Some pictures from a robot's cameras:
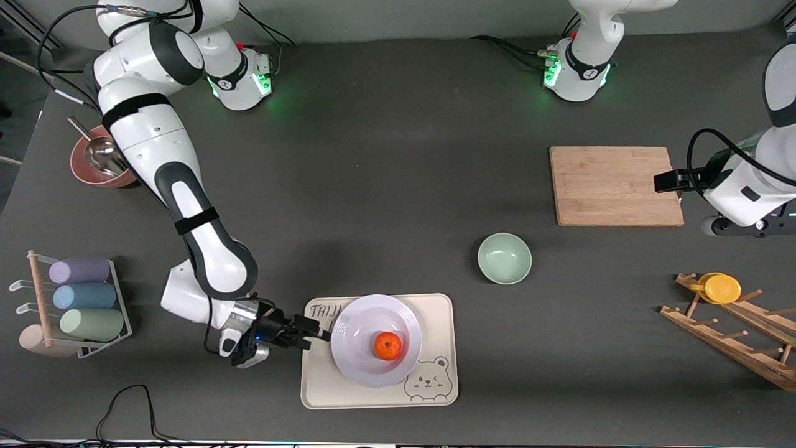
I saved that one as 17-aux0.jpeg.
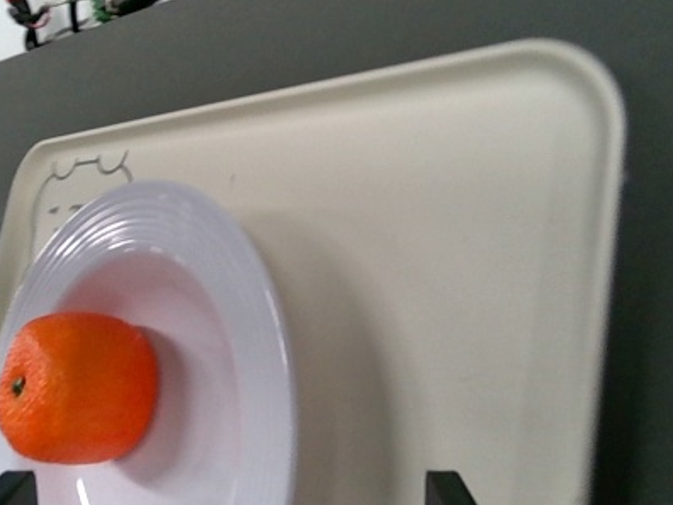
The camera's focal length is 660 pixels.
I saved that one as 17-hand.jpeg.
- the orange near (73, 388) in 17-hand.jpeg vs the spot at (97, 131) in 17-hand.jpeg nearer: the orange near (73, 388) in 17-hand.jpeg
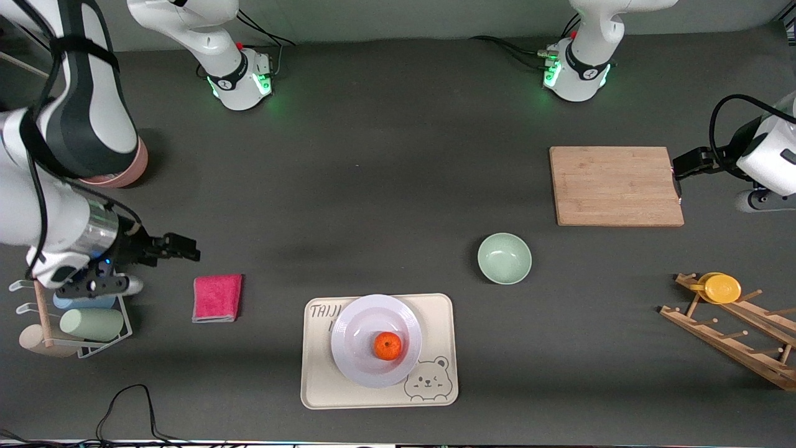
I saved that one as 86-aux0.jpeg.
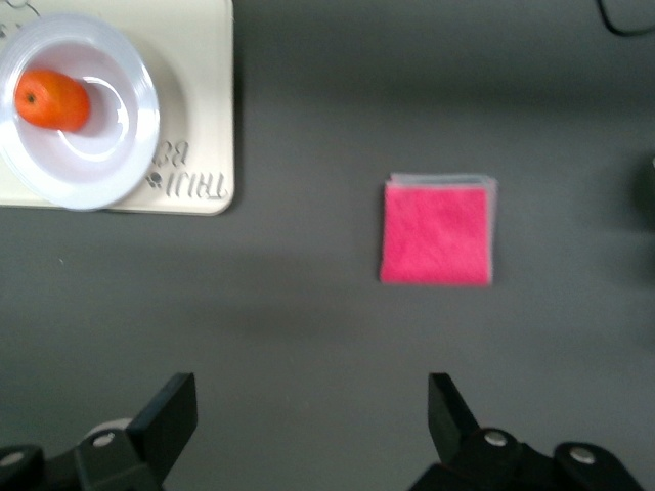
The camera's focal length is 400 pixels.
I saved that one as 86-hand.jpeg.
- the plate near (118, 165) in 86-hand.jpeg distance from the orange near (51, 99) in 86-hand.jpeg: 95 mm
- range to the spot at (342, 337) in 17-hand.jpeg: 245 mm
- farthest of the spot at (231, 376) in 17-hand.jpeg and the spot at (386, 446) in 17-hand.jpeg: the spot at (231, 376) in 17-hand.jpeg
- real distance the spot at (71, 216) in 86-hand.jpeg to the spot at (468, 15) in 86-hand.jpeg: 541 mm
